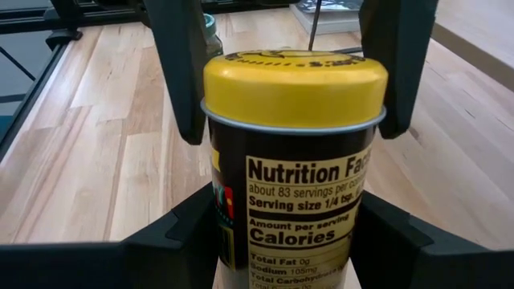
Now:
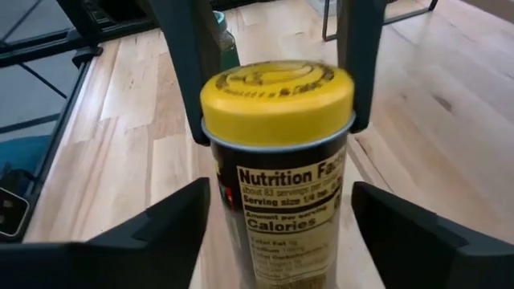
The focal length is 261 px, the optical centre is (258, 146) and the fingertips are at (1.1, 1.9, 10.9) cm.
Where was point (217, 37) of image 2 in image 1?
[205, 37]
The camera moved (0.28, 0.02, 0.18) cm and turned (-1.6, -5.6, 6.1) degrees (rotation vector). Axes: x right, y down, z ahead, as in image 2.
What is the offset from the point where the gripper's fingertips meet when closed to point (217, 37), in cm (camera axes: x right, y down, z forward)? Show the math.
In image 1: (205, 37)
Lens distortion: small
With the camera's turn undone = (205, 37) rotated by (1.6, 5.6, -6.1) degrees = (219, 35)
Disparity in x = 219 − 217 = 2 px, too small to triangulate
Estimated depth ≈ 12.8 cm
Right of the camera = (x − centre x) × depth ÷ focal length = (217 − 258) × 12.8 ÷ 261 = -2.0 cm
Down from the camera = (y − centre y) × depth ÷ focal length = (37 − 146) × 12.8 ÷ 261 = -5.3 cm
Offset = (right, down, depth) − fingertips = (-2.0, -5.3, 12.8) − (1.1, 1.9, 10.9) = (-3.1, -7.2, 1.9) cm
If I closed now, would that point be between the fingertips? no
